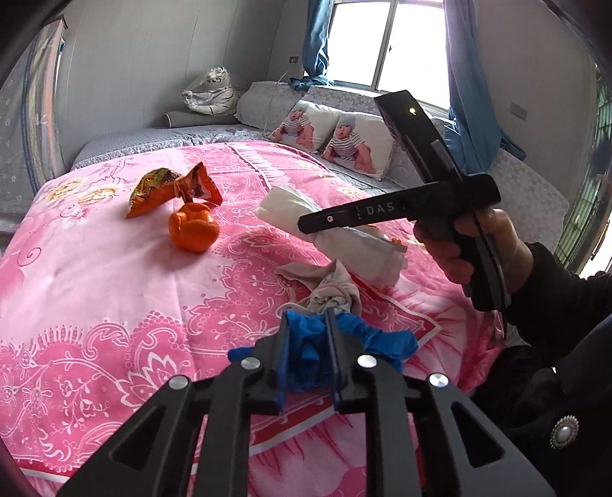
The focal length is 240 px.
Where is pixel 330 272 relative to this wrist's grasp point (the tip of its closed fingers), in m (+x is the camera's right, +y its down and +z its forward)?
(0.021, -0.025, 0.071)

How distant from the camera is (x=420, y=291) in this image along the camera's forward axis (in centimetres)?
23.0

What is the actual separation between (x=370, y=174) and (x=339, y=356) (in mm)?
1198

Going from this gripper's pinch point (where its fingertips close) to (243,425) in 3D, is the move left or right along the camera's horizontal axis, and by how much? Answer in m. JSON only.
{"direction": "left", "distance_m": 0.017}

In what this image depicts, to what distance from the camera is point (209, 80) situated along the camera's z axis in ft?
4.892

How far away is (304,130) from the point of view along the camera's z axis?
1294 mm

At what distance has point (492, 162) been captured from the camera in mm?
824

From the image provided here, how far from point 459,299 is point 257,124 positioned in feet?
6.916

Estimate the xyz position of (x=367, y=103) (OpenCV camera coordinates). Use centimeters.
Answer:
(40.0, -101.7, 124.7)

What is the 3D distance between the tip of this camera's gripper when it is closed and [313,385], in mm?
37

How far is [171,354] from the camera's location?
0.443 ft

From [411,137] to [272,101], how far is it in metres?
2.023

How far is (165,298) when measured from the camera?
0.171m

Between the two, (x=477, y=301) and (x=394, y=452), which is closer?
(x=394, y=452)

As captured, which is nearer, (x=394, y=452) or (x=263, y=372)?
(x=394, y=452)

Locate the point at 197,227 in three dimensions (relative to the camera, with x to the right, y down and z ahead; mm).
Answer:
(-105, -32, 211)

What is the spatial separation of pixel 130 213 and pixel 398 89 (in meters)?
2.056

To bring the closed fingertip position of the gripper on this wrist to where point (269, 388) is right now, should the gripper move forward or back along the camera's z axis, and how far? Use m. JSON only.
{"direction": "back", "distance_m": 0.062}

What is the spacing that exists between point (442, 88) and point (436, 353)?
78.36 inches

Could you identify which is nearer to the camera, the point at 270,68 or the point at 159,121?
the point at 159,121

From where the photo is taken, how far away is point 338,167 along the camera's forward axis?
45.43 inches

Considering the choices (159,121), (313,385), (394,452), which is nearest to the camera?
(394,452)

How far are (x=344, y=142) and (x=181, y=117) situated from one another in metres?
1.489

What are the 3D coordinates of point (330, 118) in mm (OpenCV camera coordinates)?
(152, -886, 1275)

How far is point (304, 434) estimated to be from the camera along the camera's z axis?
0.336 ft

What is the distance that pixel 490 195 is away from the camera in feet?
0.431

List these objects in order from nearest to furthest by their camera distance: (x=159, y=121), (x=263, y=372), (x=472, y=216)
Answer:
(x=263, y=372) < (x=472, y=216) < (x=159, y=121)
